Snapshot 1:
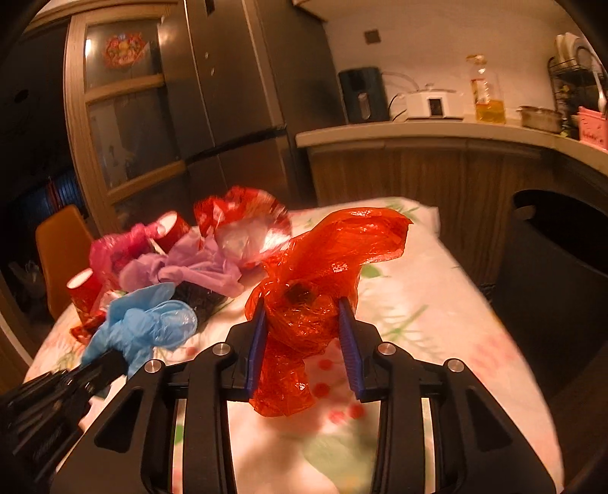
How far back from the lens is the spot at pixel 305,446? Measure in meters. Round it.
~0.11 m.
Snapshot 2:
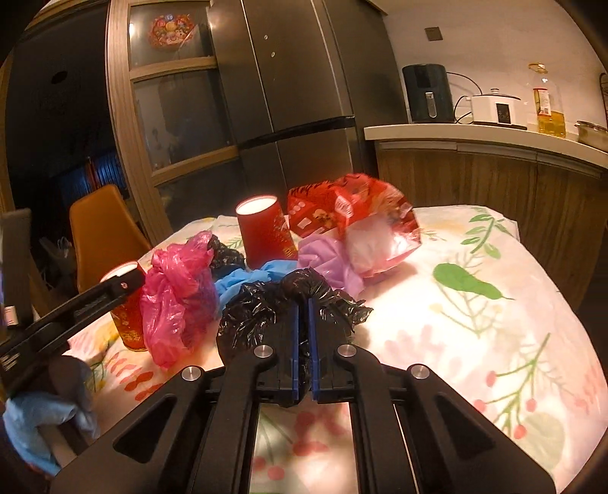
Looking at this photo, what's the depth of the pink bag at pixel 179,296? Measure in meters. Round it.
~0.17 m.
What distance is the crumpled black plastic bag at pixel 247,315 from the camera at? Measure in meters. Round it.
~0.13 m.
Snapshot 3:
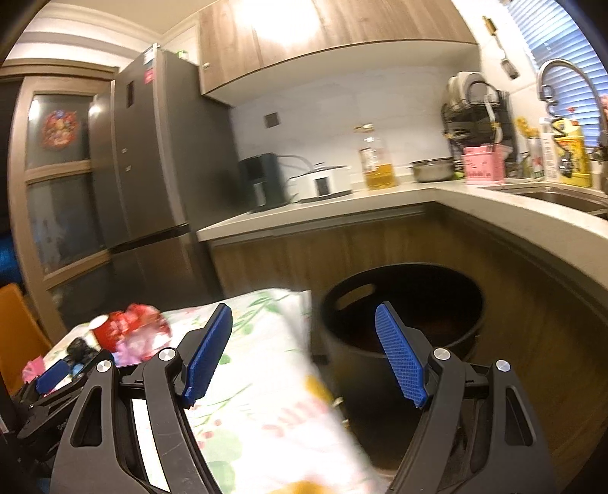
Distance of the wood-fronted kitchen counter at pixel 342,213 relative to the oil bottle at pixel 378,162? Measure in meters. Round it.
~0.44 m.
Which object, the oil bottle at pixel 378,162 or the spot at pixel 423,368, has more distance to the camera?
The oil bottle at pixel 378,162.
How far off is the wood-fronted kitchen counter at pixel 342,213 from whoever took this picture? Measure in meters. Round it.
~0.82 m.
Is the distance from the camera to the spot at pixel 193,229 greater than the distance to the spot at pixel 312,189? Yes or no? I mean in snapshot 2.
Yes.
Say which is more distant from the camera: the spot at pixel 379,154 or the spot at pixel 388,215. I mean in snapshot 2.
The spot at pixel 379,154.
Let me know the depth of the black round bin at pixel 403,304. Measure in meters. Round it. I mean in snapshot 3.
~0.38 m.
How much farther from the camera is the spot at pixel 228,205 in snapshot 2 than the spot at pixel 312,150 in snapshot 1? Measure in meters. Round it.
0.42 m.
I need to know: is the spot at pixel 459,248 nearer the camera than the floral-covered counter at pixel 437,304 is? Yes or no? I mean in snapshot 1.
No.
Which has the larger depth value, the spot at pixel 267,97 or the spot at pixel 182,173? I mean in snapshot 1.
The spot at pixel 182,173.
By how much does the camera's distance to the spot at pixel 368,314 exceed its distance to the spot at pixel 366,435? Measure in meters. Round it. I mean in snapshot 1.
~0.09 m.
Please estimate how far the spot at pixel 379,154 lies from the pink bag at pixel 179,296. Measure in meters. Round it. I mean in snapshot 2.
~0.85 m.
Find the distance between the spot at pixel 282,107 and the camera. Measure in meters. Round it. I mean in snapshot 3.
~1.27 m.
